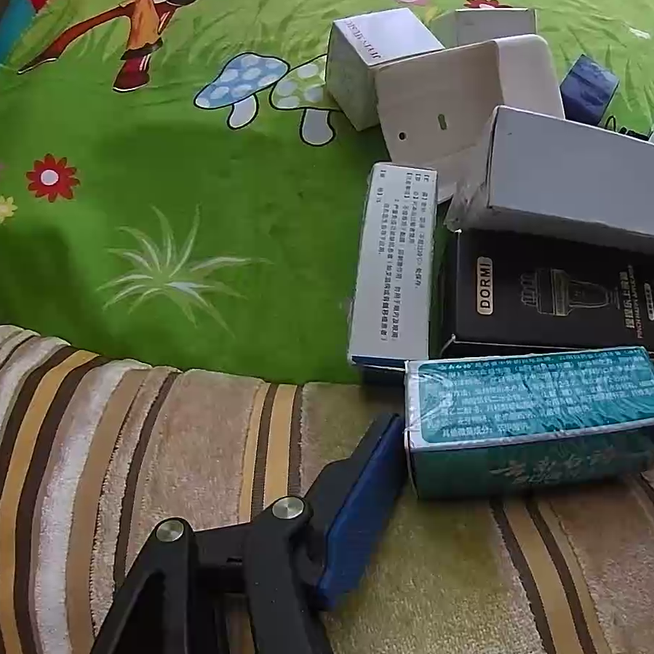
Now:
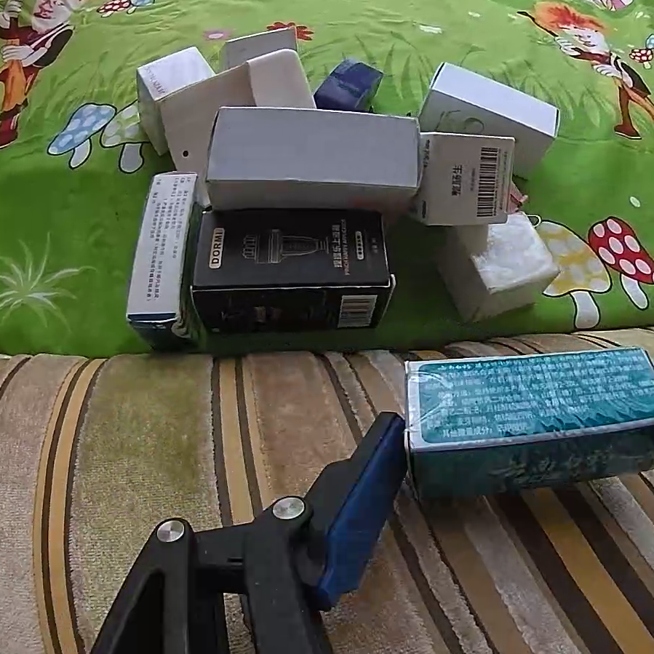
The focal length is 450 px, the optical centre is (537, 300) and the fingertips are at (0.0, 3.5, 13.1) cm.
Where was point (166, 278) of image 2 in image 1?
[408, 312]
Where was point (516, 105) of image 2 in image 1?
out of view
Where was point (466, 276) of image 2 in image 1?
out of view
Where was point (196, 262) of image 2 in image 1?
[457, 301]
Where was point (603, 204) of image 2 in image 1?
out of view
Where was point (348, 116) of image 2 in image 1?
[642, 147]
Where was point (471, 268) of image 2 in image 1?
out of view
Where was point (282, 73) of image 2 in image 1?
[532, 65]
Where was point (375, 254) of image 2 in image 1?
out of view
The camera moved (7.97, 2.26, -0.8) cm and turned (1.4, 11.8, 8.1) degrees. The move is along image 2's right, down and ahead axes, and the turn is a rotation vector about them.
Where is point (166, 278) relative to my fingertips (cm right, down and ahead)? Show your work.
Same point in image 1: (408, 312)
Lens distortion: too large to triangulate
Estimated depth ≈ 13.2 cm
Right of the camera ≈ -14.5 cm
Down from the camera ≈ -0.9 cm
Offset = (right, down, depth) − fingertips = (-14.5, -0.9, 13.2) − (0.0, 3.5, 13.1) = (-14.5, -4.4, 0.1) cm
Between the fingers? no
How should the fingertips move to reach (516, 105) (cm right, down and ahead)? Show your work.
Same point in image 1: out of view, so can't triangulate
Estimated depth ≈ 26.2 cm
Right of the camera ≈ -1.3 cm
Down from the camera ≈ -12.1 cm
Offset = (right, down, depth) − fingertips = (-1.3, -12.1, 26.2) − (0.0, 3.5, 13.1) = (-1.3, -15.6, 13.1) cm
Between the fingers? no
